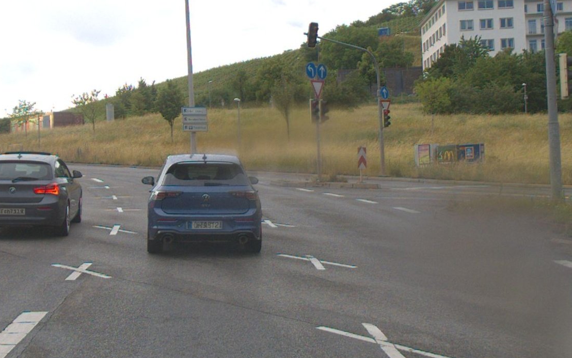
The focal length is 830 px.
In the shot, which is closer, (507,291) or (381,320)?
(381,320)

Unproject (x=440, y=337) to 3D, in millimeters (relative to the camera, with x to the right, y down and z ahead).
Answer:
(1321, 1297, 7360)

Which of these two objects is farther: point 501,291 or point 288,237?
point 288,237

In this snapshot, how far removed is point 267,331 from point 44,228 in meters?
7.63

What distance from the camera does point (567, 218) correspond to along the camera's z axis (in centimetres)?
1406

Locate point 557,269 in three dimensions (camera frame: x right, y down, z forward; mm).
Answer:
(3577, 1136, 11391)

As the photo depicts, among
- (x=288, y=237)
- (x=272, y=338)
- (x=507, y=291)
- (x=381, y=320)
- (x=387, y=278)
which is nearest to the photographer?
(x=272, y=338)

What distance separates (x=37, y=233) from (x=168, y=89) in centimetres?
5993

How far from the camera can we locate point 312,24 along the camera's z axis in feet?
120

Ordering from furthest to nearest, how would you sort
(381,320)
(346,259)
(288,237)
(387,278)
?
(288,237) > (346,259) > (387,278) > (381,320)

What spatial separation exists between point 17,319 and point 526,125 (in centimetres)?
5754

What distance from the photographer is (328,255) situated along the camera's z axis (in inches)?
496

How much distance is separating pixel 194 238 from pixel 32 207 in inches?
139

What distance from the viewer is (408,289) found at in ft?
32.5

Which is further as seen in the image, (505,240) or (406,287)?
(505,240)

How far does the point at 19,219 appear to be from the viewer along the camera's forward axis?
13.6 m

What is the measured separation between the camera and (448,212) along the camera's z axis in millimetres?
17673

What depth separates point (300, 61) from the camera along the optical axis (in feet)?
104

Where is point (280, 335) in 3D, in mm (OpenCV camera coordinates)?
(-50, 1272, 7182)

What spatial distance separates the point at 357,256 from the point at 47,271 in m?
4.55

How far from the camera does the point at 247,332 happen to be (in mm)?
7404

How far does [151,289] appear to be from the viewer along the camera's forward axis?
9.45 meters

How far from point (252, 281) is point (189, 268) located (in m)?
1.41
